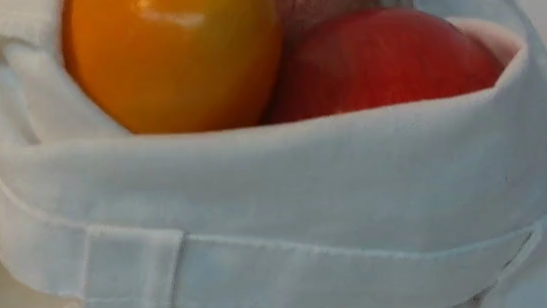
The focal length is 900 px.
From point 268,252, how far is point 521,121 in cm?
7.5

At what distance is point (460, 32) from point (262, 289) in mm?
93

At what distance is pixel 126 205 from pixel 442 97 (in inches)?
3.42

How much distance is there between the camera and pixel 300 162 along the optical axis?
8.74 inches

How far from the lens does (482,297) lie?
268mm

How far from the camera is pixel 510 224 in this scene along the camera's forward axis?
0.248 metres

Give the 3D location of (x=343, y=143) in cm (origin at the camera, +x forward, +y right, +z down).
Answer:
(22.0, 1.7, -0.3)

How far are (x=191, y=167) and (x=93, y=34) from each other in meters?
0.042

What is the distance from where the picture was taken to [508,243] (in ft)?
0.819

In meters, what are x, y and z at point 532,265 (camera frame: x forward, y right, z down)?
(0.267, 0.077, 0.033)

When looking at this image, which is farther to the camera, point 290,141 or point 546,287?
point 546,287

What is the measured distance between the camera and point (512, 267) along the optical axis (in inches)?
10.08

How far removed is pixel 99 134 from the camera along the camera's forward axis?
8.95 inches

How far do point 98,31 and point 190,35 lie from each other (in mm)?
24

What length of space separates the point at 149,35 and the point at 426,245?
0.298ft

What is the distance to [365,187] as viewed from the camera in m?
0.227

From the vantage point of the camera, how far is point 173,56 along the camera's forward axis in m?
0.223

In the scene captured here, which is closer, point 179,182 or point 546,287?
point 179,182

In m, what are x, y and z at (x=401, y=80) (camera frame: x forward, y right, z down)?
(0.239, 0.034, -0.019)

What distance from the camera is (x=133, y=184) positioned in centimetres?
22.8
